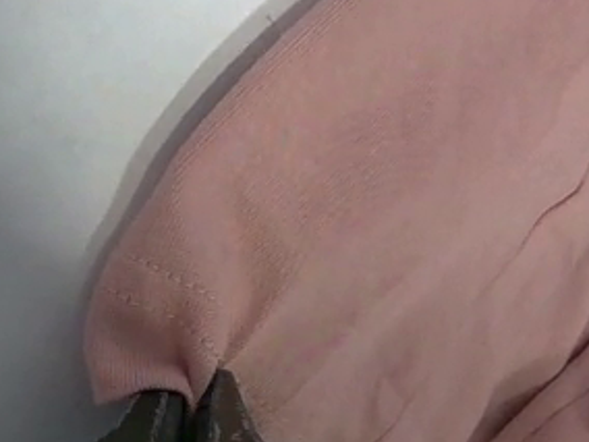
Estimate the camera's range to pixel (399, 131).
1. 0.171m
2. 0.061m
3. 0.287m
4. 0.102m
1
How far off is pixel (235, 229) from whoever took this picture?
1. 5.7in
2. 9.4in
1
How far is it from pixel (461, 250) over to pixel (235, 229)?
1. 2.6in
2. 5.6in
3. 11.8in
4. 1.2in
1
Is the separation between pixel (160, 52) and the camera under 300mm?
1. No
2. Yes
2
